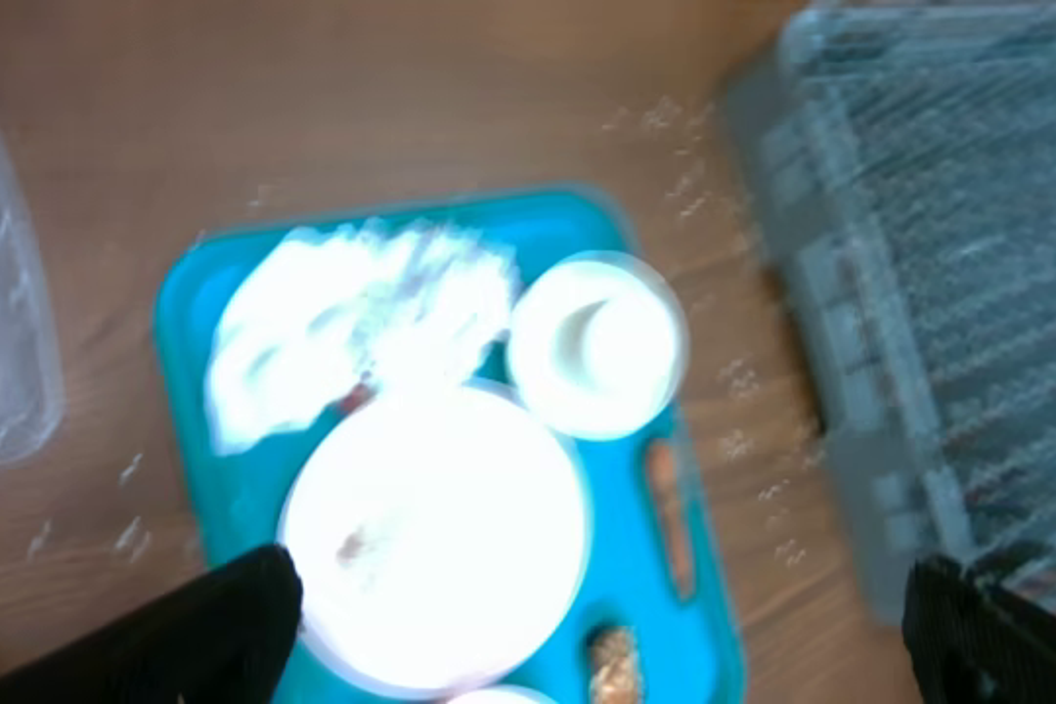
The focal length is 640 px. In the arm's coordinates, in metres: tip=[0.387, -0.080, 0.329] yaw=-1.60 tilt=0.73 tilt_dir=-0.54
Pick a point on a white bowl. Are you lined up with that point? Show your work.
White bowl: at (435, 519)
Where the gripper would land, going straight down: (387, 487)
Error right in the image ≈ 0.031 m
Error up in the image ≈ -0.019 m
Image right, in the arm's axes = (cos(yaw), sin(yaw)) = (cos(-1.60), sin(-1.60)) = (-0.029, -1.000)
Image up, in the arm's axes = (-sin(yaw), cos(yaw)) = (1.000, -0.029)
Move = error right × image right + error up × image up = 0.031 × (-0.029, -1.000) + (-0.019) × (1.000, -0.029) = (-0.020, -0.030) m
Goal = tip + move = (0.387, -0.080) + (-0.020, -0.030) = (0.367, -0.110) m
Length of the move = √((-0.020)² + (-0.030)²) = 0.036 m
Lined up (within 0.02 m)? 0.036 ≥ 0.02, so no
